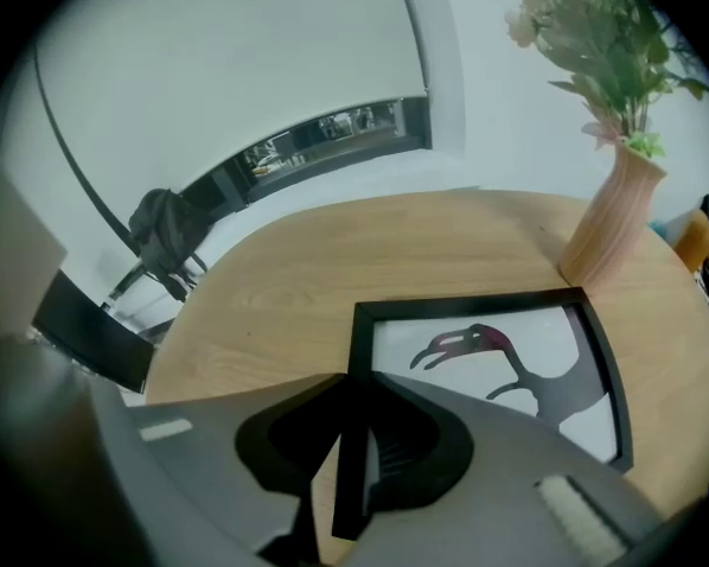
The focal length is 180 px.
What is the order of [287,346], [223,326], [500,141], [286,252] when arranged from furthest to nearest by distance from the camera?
[500,141] > [286,252] > [223,326] > [287,346]

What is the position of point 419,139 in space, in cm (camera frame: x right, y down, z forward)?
(29.0, -65.6, 65.4)

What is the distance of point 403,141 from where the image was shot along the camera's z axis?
2.281 feet

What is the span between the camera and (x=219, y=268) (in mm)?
278

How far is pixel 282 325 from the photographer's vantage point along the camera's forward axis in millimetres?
164

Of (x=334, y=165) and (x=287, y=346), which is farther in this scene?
(x=334, y=165)

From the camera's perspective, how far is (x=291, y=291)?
0.190 meters

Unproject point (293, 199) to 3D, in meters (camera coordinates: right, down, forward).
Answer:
(-0.239, -0.326, 0.643)

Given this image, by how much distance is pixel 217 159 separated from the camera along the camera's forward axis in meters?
0.520

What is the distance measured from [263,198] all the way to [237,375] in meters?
0.818

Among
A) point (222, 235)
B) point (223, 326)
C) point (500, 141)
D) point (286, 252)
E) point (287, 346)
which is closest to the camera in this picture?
point (287, 346)

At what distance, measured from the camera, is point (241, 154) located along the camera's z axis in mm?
540

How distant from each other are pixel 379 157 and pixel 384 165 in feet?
0.361

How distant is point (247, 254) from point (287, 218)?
9.9 cm

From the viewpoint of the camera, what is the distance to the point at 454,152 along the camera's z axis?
51.2 centimetres

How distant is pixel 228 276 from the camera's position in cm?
25.0

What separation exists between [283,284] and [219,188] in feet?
2.610

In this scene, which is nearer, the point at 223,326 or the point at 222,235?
the point at 223,326

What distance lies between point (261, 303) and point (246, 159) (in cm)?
90.7

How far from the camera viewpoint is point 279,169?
0.773m

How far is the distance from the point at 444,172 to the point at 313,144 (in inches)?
24.45

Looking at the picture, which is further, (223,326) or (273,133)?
(273,133)

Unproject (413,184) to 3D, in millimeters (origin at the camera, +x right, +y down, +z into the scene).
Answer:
(199, -338, 546)
